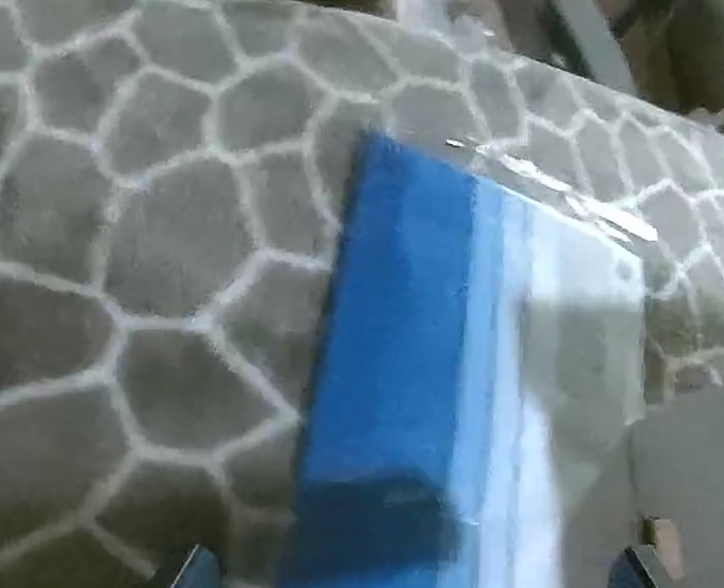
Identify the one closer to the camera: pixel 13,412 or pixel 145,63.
pixel 13,412
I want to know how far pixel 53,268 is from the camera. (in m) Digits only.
0.128
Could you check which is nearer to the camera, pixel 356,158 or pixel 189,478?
pixel 189,478
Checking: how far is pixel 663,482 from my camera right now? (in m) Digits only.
0.154
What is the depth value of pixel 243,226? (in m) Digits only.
0.149
